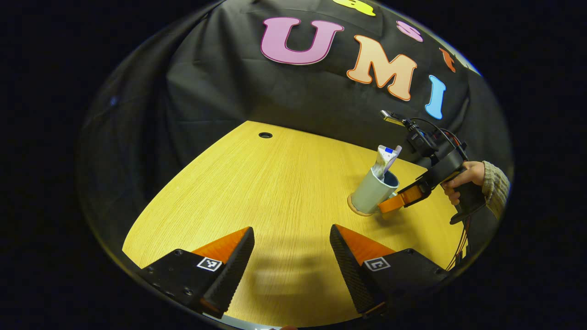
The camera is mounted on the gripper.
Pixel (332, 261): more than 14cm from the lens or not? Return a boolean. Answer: true
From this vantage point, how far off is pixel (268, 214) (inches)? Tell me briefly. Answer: In this image, the depth of pixel (268, 214) is roughly 10.2in.
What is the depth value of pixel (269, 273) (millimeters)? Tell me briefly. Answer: The distance between the lens and pixel (269, 273) is 163mm.
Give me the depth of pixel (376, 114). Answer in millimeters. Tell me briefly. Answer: From the lens, pixel (376, 114) is about 493mm away.
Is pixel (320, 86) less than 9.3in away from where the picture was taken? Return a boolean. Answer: false
